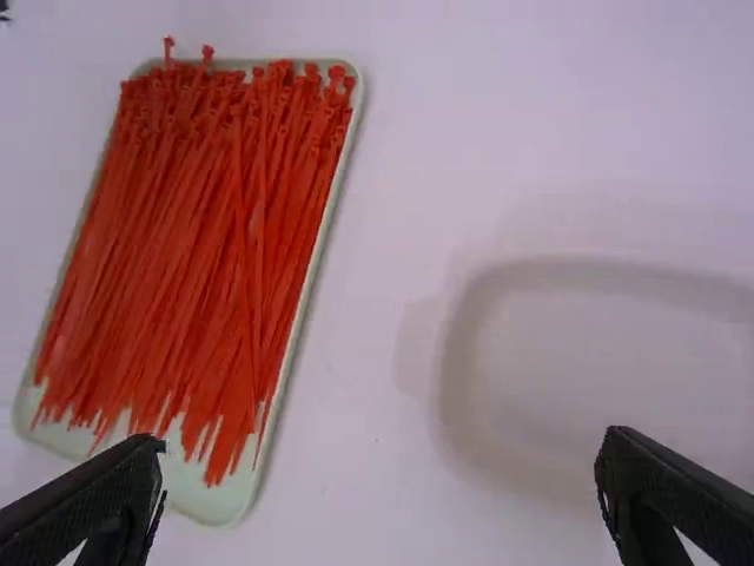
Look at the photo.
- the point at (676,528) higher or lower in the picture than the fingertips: lower
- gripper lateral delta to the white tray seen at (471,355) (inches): 2.4 right
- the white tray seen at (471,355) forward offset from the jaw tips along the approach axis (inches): 7.3
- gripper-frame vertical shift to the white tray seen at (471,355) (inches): 3.9 down
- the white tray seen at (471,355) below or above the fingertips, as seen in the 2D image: above
